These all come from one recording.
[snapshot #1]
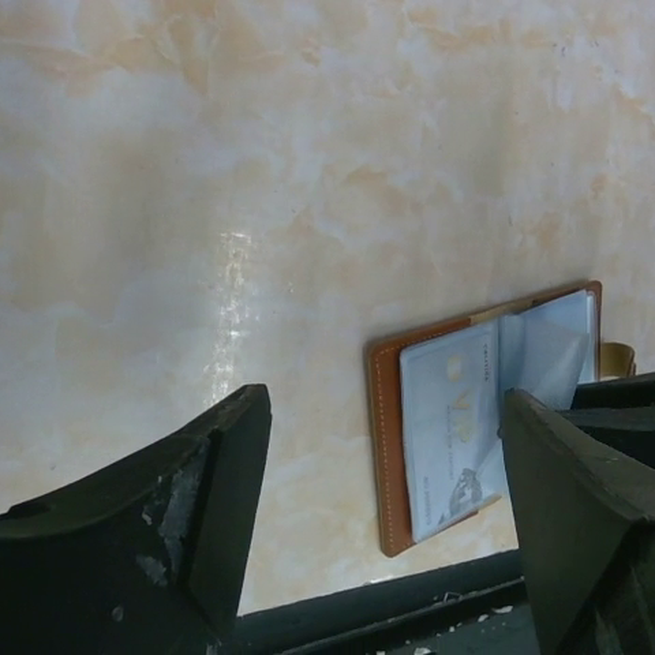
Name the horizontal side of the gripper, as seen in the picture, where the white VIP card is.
Right.
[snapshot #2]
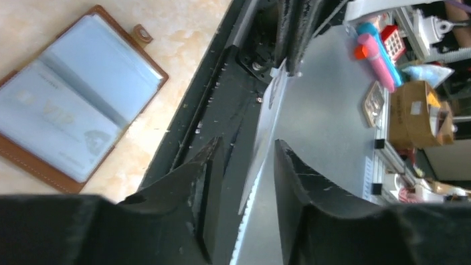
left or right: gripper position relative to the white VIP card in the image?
Right.
